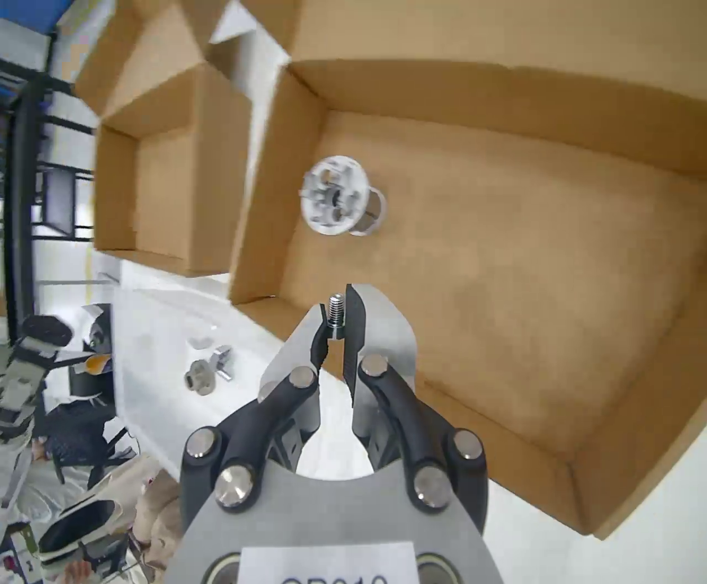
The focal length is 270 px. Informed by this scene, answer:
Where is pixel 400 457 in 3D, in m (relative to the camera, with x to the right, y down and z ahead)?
(0.013, 0.044, 0.068)

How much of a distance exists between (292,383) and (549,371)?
18.8cm

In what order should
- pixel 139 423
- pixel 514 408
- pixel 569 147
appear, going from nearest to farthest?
pixel 569 147, pixel 514 408, pixel 139 423

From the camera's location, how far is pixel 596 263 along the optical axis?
16.2cm

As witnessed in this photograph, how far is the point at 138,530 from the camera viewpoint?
29.48 inches

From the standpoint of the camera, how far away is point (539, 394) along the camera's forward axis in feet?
0.607

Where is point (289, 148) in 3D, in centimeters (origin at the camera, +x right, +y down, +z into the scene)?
(-5.5, -12.7, 24.0)

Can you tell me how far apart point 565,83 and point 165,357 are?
523 millimetres

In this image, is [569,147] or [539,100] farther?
[569,147]

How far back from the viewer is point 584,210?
163mm

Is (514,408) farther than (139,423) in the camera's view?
No

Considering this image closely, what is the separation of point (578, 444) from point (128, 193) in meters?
0.695

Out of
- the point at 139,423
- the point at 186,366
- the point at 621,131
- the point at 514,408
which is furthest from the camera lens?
the point at 186,366

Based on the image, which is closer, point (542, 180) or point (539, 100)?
point (539, 100)

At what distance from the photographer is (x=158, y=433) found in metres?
0.339

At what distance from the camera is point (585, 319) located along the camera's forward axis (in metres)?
0.167

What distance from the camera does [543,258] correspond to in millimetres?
177

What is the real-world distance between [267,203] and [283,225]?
3.0cm

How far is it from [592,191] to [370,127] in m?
0.178

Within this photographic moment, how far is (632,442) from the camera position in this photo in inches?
5.18

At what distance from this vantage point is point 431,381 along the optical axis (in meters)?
0.226

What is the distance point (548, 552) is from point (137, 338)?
0.503m

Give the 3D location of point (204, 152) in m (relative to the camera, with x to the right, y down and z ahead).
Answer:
(-0.153, -0.141, 0.272)
